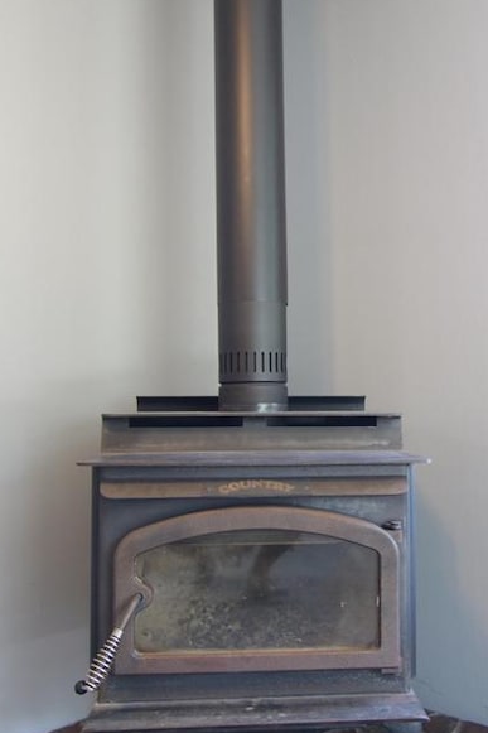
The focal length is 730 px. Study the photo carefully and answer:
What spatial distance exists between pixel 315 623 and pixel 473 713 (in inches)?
30.0

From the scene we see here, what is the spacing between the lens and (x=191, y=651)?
1.36 m

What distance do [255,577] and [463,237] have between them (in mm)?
1056

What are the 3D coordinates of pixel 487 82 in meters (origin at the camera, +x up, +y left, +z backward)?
(0.74, -0.63, -1.87)

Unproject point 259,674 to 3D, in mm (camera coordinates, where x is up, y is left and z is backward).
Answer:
(-568, -29, -1350)

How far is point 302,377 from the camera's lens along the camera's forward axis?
2.26 meters

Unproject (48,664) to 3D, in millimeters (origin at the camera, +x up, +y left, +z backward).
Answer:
(-756, 492, -1904)

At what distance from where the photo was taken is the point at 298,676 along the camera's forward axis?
135cm

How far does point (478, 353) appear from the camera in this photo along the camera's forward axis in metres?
1.86

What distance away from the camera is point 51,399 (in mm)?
1942

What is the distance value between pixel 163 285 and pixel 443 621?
1.23 metres

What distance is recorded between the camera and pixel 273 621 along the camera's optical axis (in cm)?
138

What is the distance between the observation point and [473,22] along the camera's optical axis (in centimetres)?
190

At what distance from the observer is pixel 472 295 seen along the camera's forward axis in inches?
74.0

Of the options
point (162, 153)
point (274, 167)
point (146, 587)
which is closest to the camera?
point (146, 587)

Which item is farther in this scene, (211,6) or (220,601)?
(211,6)

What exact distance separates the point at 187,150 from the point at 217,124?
1.49 feet

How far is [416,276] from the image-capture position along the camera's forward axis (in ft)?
6.55

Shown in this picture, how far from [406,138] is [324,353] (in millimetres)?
664

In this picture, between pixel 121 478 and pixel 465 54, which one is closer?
pixel 121 478

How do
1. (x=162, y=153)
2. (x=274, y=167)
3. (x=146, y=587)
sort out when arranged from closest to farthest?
(x=146, y=587)
(x=274, y=167)
(x=162, y=153)

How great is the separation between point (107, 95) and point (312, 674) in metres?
1.60

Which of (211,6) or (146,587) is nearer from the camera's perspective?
(146,587)
